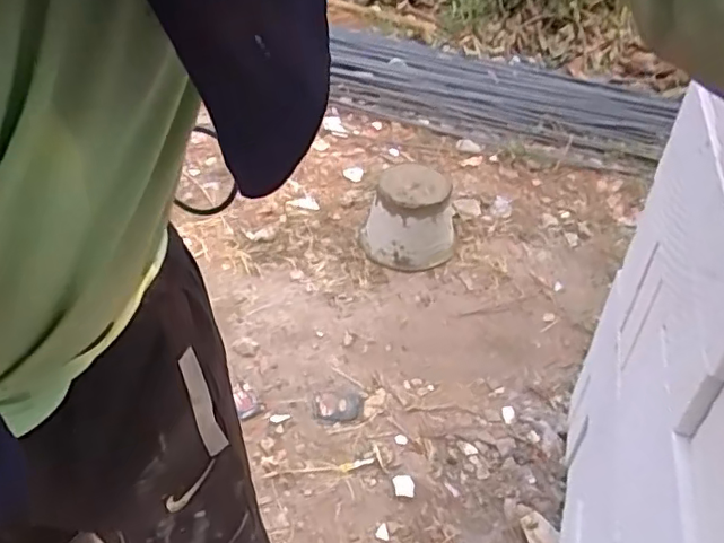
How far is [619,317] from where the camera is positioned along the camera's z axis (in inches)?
42.34

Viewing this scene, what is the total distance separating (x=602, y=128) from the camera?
6.985ft

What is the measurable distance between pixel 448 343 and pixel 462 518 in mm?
451

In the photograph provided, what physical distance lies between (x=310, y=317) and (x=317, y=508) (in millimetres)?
478

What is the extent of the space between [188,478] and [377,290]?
109.3cm

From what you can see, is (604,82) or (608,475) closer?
(608,475)

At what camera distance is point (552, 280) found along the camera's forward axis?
1694 millimetres

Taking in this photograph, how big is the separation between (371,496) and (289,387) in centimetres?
31.1

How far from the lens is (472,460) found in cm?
135.3

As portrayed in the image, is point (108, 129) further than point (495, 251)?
No

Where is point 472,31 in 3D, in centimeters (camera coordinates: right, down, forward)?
(41.9, -90.6, 242.7)

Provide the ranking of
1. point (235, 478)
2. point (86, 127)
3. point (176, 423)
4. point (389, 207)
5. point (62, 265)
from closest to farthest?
point (86, 127) < point (62, 265) < point (176, 423) < point (235, 478) < point (389, 207)

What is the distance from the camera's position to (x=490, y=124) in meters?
2.164

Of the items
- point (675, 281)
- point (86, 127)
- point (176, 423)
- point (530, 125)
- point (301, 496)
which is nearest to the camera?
point (86, 127)

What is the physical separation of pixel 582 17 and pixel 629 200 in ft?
2.724

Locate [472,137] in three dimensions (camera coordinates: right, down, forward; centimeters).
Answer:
(37.1, -44.8, 214.7)

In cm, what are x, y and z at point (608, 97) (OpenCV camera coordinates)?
(85.6, -60.3, 222.4)

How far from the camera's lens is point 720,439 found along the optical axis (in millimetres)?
591

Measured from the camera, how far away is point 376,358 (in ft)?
5.034

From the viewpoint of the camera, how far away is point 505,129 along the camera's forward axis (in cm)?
213.5

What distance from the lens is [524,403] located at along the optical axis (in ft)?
4.764

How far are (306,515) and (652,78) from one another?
1842 mm
